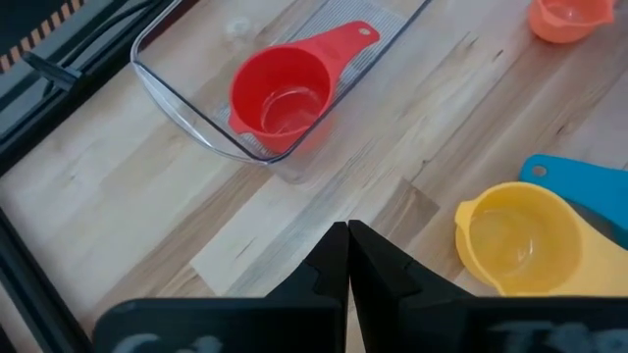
The real width of the red cup at 285,83 is roughly 7.3 centimetres.
Looking at the yellow cup at 533,250 and the red cup at 285,83, the camera sits closer to the yellow cup.
The camera depth at the orange cup at 563,20 is 27.2 centimetres.
